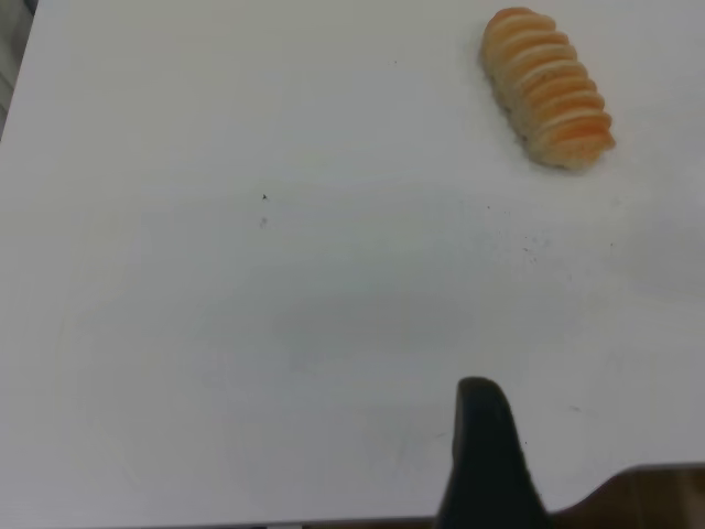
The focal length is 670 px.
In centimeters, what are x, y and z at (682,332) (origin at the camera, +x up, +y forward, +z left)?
(-3.8, 43.8, -20.7)

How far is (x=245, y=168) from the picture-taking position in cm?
50.5

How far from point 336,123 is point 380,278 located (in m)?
0.138

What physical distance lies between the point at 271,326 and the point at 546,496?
19.9cm

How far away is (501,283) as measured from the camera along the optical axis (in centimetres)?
45.6

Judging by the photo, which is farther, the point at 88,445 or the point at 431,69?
the point at 431,69

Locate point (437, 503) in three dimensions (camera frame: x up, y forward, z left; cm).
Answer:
(-3.0, 8.7, -1.0)

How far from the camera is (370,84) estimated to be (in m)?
0.539

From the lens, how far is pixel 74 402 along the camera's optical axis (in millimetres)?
428

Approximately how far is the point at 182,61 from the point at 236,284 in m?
0.212

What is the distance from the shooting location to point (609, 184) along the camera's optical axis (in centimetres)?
49.1

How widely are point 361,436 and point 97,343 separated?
0.184 m

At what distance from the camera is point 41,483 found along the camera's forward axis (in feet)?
1.336

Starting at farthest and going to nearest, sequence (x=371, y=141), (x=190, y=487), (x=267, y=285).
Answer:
(x=371, y=141), (x=267, y=285), (x=190, y=487)

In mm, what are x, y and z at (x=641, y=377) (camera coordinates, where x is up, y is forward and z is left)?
(-66, 425, -176)

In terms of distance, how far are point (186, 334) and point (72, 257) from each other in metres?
0.105

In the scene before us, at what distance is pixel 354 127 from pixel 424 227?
104 millimetres

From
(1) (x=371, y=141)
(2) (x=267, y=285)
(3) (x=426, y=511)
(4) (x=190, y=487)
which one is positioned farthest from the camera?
(1) (x=371, y=141)

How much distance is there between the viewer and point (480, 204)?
48.5 centimetres

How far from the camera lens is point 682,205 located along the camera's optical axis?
48.1cm

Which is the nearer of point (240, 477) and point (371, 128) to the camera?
point (240, 477)

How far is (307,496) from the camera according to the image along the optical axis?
0.399 m

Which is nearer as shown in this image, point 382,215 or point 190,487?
point 190,487
